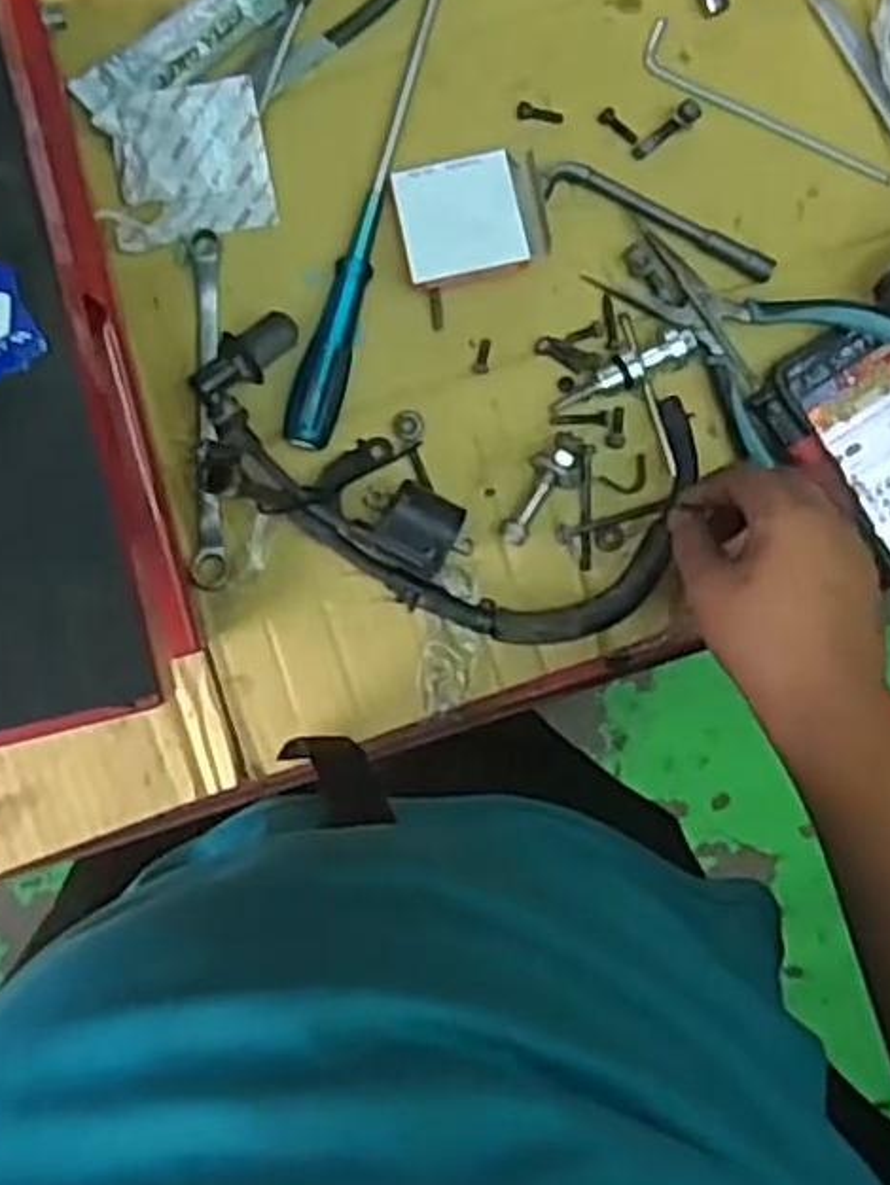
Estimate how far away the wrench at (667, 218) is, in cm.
62.7
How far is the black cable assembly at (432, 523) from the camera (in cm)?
59.4
